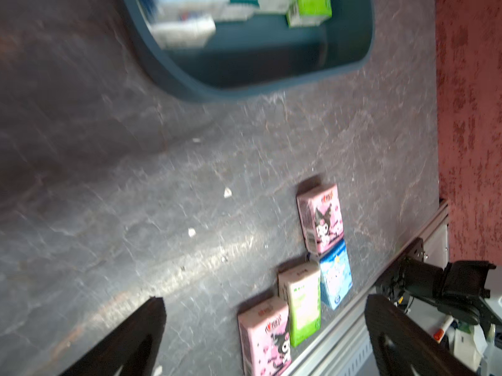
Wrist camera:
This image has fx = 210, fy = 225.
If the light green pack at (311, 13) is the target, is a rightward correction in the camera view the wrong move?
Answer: no
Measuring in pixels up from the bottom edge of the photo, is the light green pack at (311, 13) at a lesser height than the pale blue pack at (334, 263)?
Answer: no
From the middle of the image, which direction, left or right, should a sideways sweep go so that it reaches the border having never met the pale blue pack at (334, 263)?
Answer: left
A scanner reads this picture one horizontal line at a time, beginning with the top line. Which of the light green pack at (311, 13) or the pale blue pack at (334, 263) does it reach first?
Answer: the light green pack
